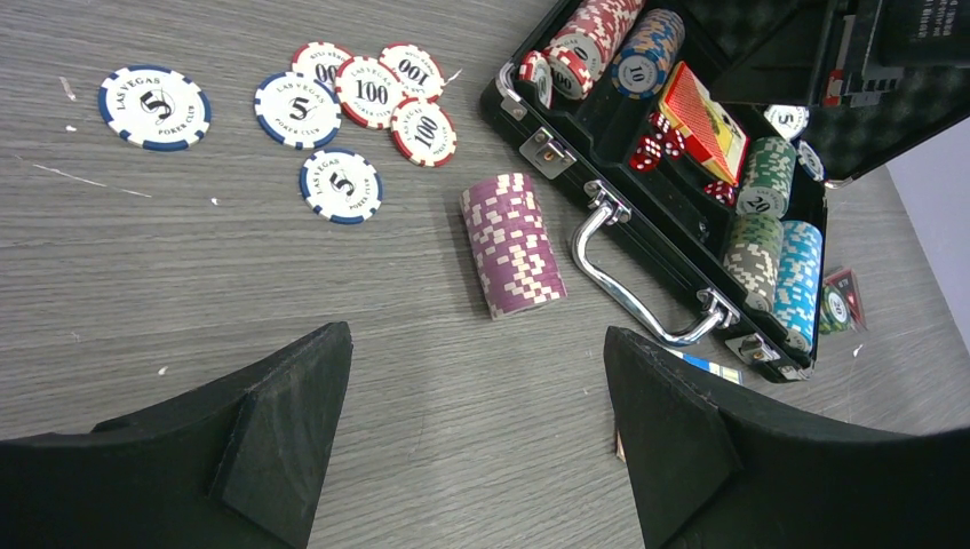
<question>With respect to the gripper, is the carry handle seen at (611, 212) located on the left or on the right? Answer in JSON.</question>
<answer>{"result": "right"}</answer>
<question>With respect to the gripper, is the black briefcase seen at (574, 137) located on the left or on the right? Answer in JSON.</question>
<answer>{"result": "right"}</answer>
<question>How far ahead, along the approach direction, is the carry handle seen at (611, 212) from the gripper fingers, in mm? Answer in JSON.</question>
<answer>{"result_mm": 134}</answer>
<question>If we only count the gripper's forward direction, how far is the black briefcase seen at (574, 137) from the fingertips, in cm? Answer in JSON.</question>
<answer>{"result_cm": 16.4}</answer>
